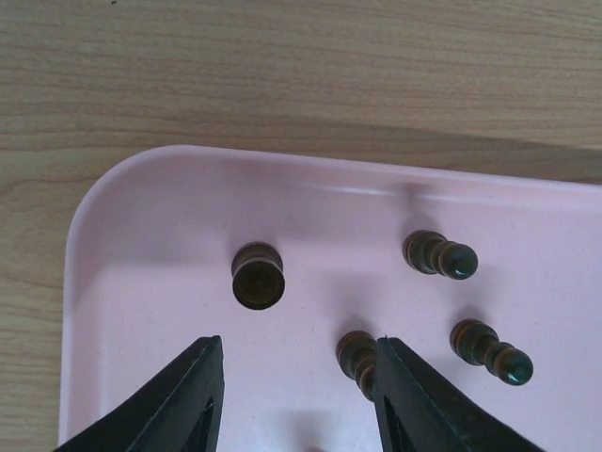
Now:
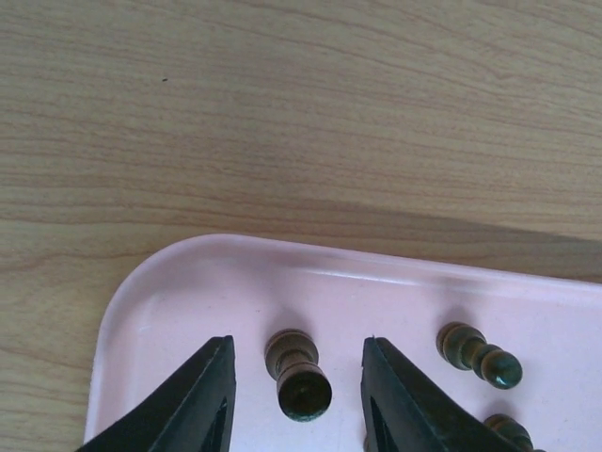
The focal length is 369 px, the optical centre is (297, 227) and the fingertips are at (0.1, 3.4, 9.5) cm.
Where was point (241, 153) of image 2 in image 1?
[195, 73]
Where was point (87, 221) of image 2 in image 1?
[51, 147]
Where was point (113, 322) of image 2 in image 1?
[79, 244]
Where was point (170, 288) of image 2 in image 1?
[132, 206]
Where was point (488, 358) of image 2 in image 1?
[445, 251]
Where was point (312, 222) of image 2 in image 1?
[271, 138]
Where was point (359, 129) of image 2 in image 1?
[313, 42]
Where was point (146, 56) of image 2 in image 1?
out of view
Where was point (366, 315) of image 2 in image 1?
[330, 228]
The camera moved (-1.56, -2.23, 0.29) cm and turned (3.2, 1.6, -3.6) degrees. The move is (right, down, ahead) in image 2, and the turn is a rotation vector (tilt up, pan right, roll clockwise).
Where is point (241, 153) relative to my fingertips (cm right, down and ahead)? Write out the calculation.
In image 1: (195, 73)
Lens distortion: small
With the camera's turn undone = (195, 73) rotated by (-3.2, -1.6, 3.6) degrees = (195, 89)
Disparity in y = 89 - 153 = -64 px
Pixels from centre = 89 - 227 = -138 px
Depth = (focal length * move down - pixels from centre * move ahead) / disparity = (369 * (-2.23) - (-138) * 0.29) / (-64) = (-822.87 - (-40.02)) / (-64) = -782.85 / (-64) = 12.2 cm
Right of the camera = (x - centre x) * depth / focal length = (241 - 297) * 12.2 / 369 = -1.9 cm
Down from the camera = (y - centre y) * depth / focal length = (153 - 227) * 12.2 / 369 = -2.4 cm
Offset = (right, down, depth) - fingertips = (-1.9, -2.4, 12.2) - (0.1, 3.4, 9.5) = (-2.0, -5.8, 2.7) cm
Would the fingertips close on that exact spot? no
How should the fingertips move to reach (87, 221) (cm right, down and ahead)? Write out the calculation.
In image 1: (51, 147)
Lens distortion: small
With the camera's turn undone = (51, 147) rotated by (-3.2, -1.6, 3.6) degrees = (44, 151)
Disparity in y = 151 - 221 = -70 px
Pixels from centre = 151 - 227 = -76 px
Depth = (focal length * move down - pixels from centre * move ahead) / disparity = (369 * (-2.23) - (-76) * 0.29) / (-70) = (-822.87 - (-22.04)) / (-70) = -800.83 / (-70) = 11.4 cm
Right of the camera = (x - centre x) * depth / focal length = (87 - 297) * 11.4 / 369 = -6.5 cm
Down from the camera = (y - centre y) * depth / focal length = (221 - 227) * 11.4 / 369 = -0.2 cm
Offset = (right, down, depth) - fingertips = (-6.5, -0.2, 11.4) - (0.1, 3.4, 9.5) = (-6.6, -3.6, 1.9) cm
Would the fingertips close on that exact spot? no
